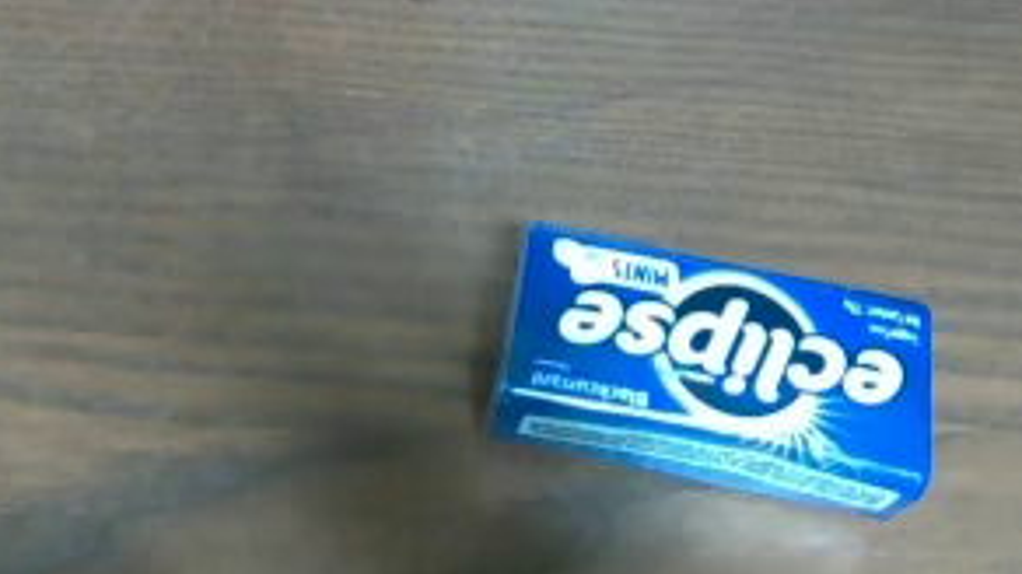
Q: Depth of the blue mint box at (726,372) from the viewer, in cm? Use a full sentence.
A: The blue mint box at (726,372) appears at a camera distance of 19.8 cm.
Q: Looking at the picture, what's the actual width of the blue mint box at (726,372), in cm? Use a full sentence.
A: The estimated width of the blue mint box at (726,372) is 3.9 cm.
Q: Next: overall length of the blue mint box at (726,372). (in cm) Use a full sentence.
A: The actual length of the blue mint box at (726,372) is close to 7.4 cm.
